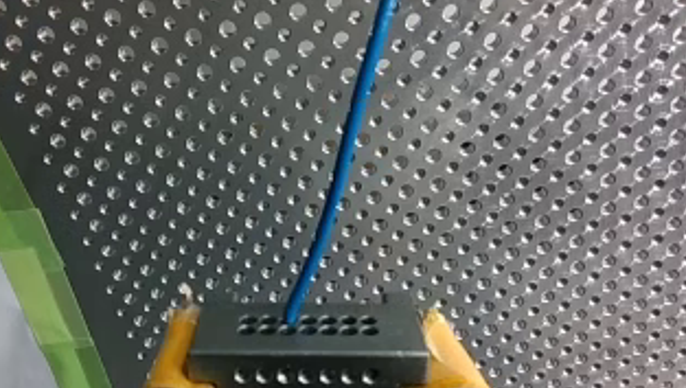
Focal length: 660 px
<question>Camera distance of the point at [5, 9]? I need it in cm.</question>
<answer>around 36.0 centimetres</answer>
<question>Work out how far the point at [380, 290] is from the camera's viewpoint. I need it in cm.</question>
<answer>around 45.2 centimetres</answer>
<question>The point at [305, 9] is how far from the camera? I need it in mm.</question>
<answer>around 366 millimetres</answer>
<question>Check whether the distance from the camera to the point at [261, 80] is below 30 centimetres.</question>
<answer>no</answer>
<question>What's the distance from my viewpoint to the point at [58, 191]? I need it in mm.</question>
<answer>around 410 millimetres</answer>
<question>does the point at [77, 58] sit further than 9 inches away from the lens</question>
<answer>yes</answer>
